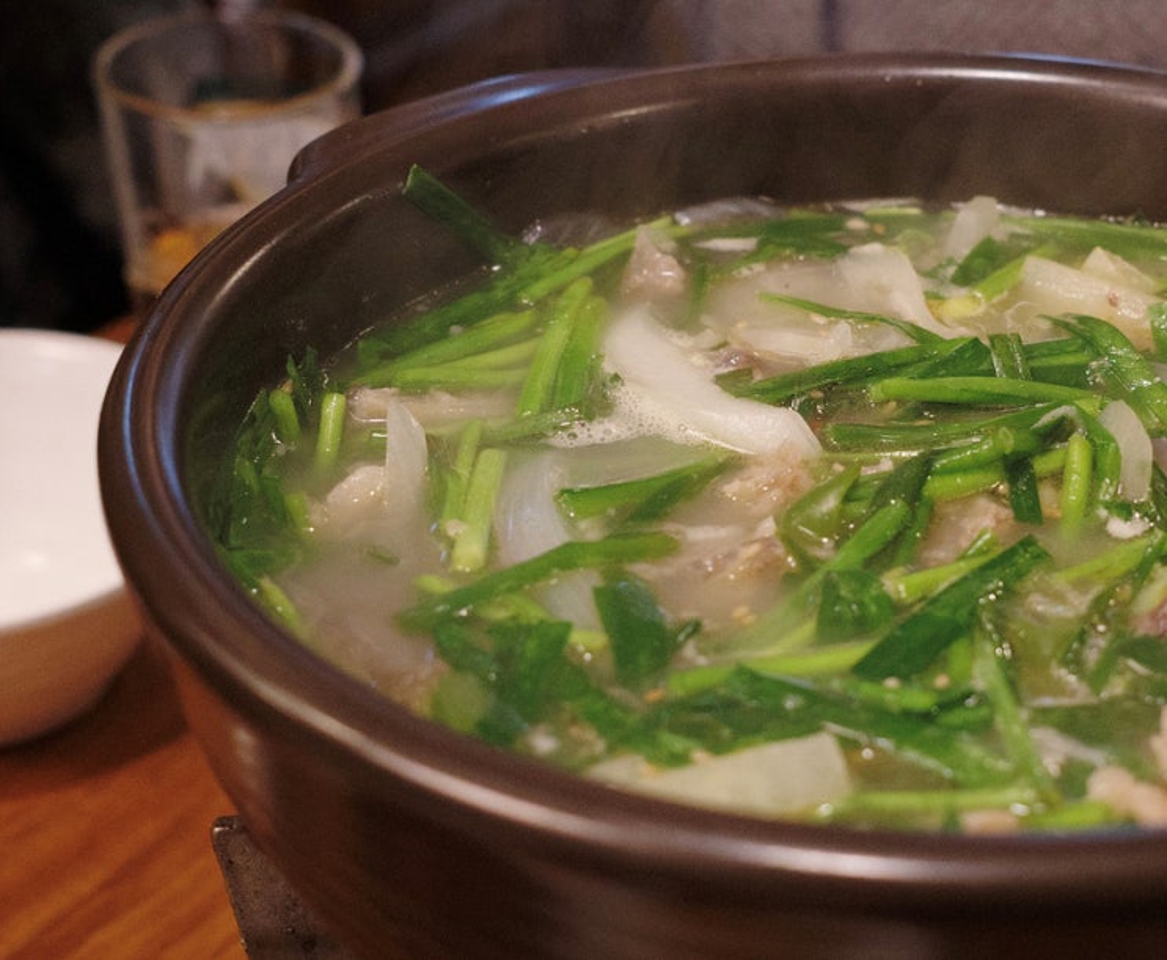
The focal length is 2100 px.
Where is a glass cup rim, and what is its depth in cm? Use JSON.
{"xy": [212, 19], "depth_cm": 66.8}
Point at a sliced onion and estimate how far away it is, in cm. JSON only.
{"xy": [746, 778], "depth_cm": 33.6}
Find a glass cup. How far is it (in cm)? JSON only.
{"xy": [211, 124], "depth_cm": 60.8}
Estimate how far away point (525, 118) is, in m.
0.438
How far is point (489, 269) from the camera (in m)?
0.455
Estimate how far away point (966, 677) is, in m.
0.360
